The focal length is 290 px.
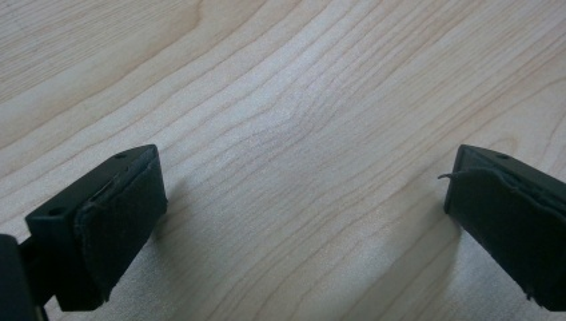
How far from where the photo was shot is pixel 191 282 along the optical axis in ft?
0.29

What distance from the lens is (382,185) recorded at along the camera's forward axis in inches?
3.99

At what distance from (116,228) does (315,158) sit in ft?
0.22

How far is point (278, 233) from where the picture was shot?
0.10 m

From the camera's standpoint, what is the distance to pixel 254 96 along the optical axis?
0.12m

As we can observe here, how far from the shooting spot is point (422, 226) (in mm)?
96

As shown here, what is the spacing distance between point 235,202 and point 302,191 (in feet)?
0.08

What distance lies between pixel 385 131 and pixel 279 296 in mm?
69

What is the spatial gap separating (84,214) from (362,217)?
7.8 cm

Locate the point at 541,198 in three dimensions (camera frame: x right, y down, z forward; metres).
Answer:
(0.052, 0.008, 0.058)

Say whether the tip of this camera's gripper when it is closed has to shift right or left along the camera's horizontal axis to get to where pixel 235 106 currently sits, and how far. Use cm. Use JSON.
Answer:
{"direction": "left", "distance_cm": 2.9}

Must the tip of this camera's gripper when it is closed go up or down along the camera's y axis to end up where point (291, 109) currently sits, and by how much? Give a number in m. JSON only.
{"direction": "up", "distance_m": 0.022}

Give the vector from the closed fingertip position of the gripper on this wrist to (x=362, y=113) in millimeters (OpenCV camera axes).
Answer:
(21, -20, 1)

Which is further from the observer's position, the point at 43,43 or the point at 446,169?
the point at 43,43

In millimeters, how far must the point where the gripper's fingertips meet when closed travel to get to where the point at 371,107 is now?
34

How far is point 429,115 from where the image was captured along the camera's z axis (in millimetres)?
112

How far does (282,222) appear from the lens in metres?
0.10

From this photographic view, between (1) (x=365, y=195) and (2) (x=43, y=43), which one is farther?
(2) (x=43, y=43)

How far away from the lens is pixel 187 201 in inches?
3.93

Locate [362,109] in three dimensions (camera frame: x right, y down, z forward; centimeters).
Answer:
(3.1, -2.0, 11.3)

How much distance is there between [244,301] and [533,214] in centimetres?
7.6

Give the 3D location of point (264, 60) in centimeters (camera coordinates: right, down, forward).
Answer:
(-0.8, -4.2, 12.2)

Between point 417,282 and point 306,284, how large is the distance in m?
0.03

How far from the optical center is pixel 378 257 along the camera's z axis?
0.09 m

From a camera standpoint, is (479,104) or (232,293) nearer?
(232,293)
